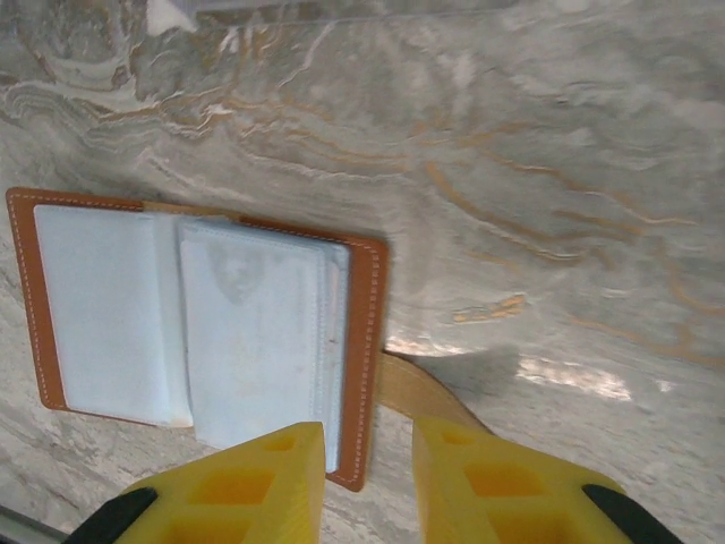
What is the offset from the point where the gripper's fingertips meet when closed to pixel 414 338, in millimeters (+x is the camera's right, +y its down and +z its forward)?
(16, -13, 60)

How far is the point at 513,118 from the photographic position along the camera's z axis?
0.122m

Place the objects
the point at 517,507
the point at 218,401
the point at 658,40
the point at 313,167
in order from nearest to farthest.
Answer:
1. the point at 517,507
2. the point at 658,40
3. the point at 313,167
4. the point at 218,401

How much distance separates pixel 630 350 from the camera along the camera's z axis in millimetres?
129

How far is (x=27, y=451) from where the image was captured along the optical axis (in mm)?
275

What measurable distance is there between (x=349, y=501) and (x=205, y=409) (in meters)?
0.072

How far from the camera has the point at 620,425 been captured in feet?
0.445

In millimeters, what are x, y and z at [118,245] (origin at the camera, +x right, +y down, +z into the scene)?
(-96, -11, 173)

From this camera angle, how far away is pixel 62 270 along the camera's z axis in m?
0.182

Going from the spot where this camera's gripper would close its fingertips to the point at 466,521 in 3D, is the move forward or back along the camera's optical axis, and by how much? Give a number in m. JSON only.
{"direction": "back", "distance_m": 0.038}

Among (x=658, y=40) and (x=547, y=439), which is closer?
(x=658, y=40)

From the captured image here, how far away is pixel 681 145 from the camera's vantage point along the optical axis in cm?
11.0

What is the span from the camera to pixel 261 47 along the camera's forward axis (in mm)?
143

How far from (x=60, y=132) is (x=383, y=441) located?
0.185 meters

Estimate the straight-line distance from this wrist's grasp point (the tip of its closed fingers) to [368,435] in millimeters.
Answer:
78

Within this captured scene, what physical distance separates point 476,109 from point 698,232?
67 millimetres

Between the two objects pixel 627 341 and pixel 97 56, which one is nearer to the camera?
pixel 627 341

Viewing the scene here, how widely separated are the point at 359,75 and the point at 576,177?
7.0 centimetres

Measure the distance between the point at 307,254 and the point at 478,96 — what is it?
70mm

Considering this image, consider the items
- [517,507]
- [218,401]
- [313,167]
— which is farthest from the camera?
[218,401]

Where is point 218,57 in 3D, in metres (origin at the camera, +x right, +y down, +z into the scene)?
(-0.050, -0.073, 0.149)

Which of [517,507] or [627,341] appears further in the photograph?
[627,341]

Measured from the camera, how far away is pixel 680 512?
137 mm

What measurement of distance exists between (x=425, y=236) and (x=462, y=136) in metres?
0.032

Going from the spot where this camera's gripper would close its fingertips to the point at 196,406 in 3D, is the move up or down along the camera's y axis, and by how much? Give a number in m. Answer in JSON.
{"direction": "down", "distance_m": 0.020}

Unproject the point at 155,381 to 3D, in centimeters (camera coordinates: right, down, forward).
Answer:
(-9.0, 4.7, 19.0)

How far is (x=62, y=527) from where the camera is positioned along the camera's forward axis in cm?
28.8
